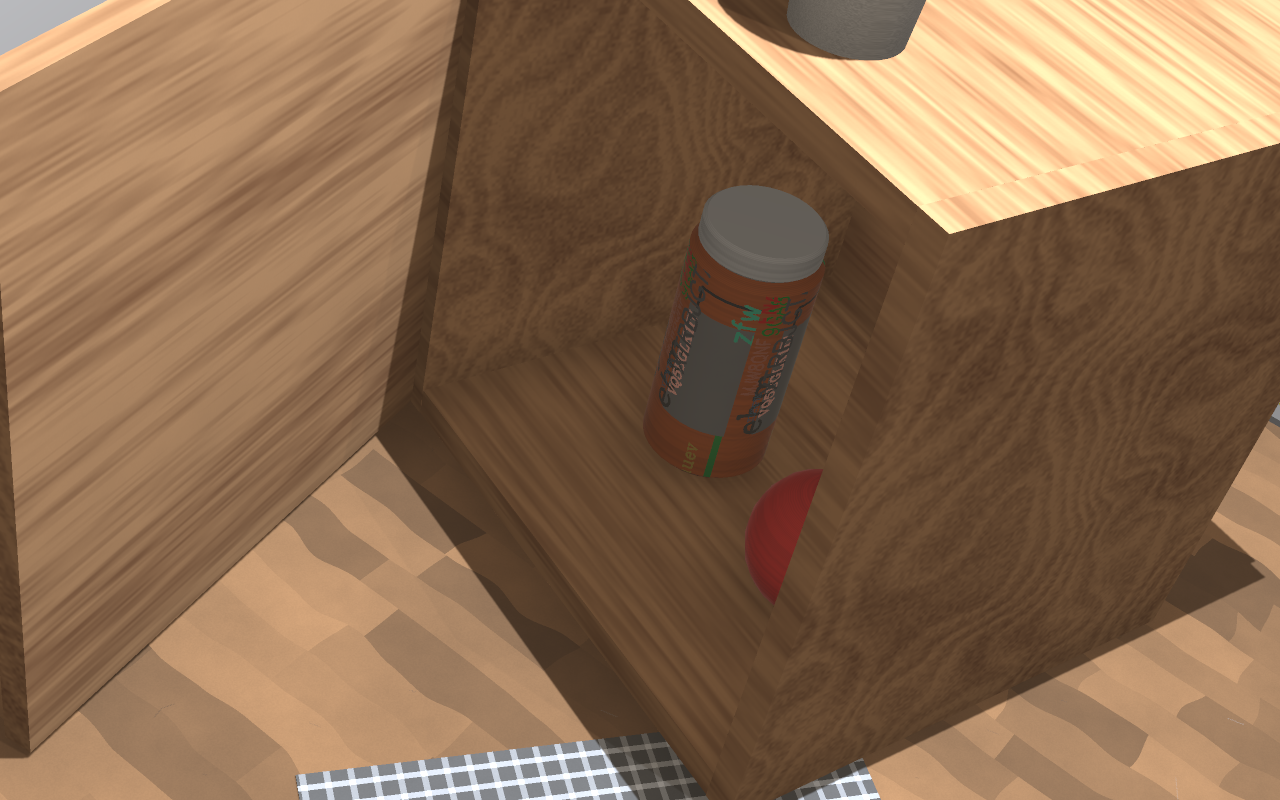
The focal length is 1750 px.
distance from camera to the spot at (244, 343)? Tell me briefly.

Looks like 75 centimeters.

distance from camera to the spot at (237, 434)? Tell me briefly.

Looks like 79 centimeters.

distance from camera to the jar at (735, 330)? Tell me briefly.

Looks like 86 centimeters.

